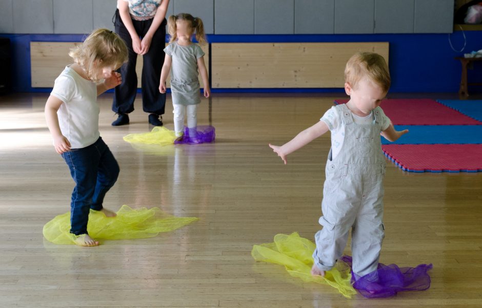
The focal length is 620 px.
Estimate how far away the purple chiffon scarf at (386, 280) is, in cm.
231.2
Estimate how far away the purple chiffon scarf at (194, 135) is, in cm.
515.2
